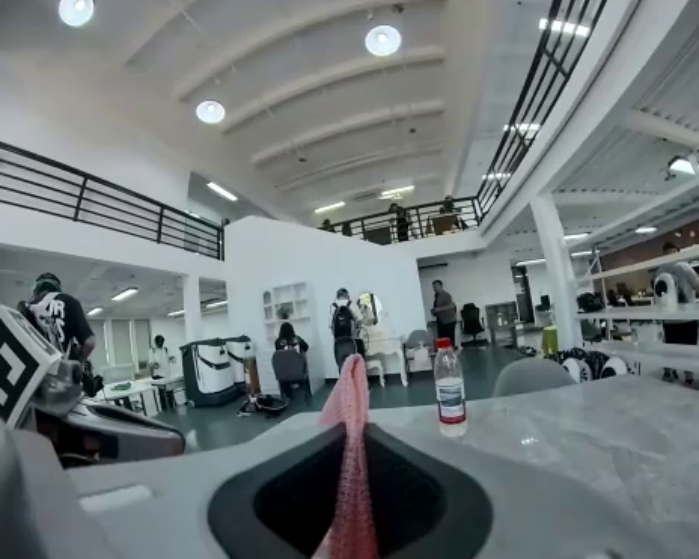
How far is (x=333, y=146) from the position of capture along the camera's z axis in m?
5.567

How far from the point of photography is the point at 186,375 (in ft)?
9.910

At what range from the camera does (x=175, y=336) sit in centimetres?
381.1

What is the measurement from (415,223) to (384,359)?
10.914 feet

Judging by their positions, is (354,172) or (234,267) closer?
(234,267)

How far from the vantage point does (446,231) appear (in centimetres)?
489.4

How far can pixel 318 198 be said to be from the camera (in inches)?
258.85

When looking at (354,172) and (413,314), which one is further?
(354,172)

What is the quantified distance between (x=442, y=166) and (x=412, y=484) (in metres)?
6.985

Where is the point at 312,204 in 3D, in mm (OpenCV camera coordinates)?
(-1090, -2238, 6664)

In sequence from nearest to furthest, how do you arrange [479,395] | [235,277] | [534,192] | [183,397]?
1. [479,395]
2. [534,192]
3. [183,397]
4. [235,277]

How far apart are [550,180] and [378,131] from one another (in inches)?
166.70

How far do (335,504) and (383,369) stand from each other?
3410 millimetres

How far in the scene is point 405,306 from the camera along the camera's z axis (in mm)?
3493

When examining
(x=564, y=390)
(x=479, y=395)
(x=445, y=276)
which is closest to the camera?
(x=564, y=390)

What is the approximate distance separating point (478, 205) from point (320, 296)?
4.045 meters

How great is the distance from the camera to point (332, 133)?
16.780 ft

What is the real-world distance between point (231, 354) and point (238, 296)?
1163 millimetres

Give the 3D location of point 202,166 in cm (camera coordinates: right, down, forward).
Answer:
(-329.8, -263.0, 451.2)

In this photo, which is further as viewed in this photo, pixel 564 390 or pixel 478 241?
pixel 478 241

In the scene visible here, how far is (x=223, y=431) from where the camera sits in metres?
1.990

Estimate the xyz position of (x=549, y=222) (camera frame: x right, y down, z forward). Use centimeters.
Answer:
(251.6, -81.2, 232.4)

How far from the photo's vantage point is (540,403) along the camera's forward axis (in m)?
0.434
